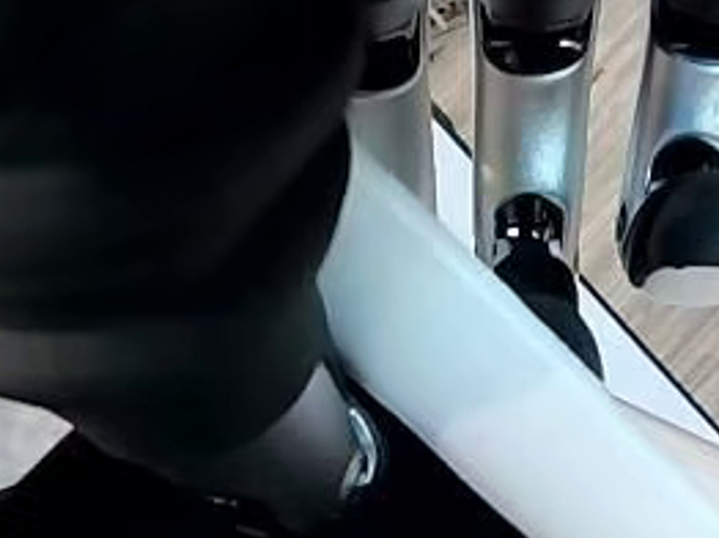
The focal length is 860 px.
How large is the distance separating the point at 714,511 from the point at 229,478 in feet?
0.176

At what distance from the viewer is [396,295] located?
0.090m

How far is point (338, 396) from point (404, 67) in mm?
58

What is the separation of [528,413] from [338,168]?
3.2cm

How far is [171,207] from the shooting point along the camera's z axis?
0.210ft

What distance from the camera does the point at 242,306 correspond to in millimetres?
74

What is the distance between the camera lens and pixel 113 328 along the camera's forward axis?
0.071m

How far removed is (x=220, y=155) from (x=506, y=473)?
1.82 inches

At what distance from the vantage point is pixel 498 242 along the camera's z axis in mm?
152

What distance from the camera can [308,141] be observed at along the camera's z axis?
0.228 feet

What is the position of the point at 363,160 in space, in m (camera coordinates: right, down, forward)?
(0.001, -0.010, 0.089)

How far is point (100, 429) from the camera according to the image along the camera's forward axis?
0.266 feet

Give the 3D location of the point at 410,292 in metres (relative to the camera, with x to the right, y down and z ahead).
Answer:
(0.005, 0.002, 0.090)

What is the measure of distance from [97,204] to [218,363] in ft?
0.063

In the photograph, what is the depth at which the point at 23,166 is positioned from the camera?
60mm

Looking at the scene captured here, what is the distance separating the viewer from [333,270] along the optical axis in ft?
0.295

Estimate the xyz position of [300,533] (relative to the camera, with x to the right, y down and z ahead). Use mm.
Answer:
(-7, 30, 97)

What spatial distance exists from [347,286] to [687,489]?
0.043m
